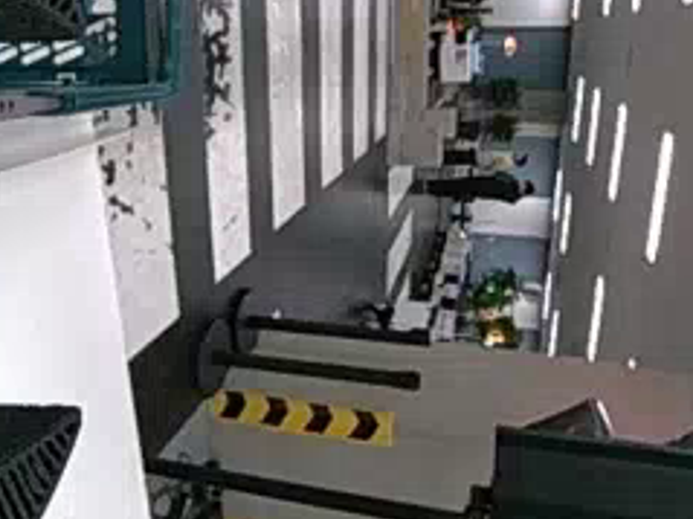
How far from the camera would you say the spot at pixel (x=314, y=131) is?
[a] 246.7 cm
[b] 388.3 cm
b
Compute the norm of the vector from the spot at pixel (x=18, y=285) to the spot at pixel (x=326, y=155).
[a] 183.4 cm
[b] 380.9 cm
b
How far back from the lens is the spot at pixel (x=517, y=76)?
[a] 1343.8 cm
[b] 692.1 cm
a
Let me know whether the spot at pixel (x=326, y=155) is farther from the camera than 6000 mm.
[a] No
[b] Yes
a
